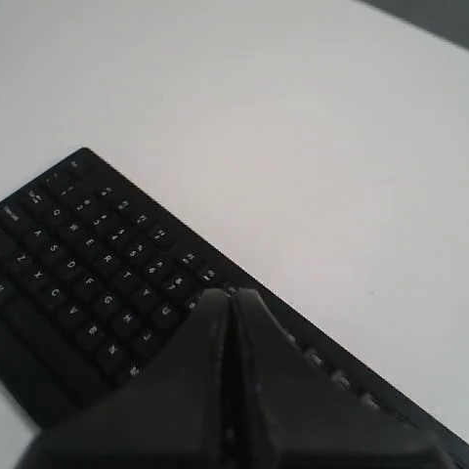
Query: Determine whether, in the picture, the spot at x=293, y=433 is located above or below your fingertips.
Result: Below.
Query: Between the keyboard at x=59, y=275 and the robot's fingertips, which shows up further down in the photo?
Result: The robot's fingertips.
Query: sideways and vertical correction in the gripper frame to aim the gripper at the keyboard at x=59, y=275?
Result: Left 4.2in / down 2.9in.
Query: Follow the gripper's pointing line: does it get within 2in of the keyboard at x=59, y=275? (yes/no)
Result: No.
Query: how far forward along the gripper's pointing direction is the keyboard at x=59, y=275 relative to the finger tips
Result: 7.1in.
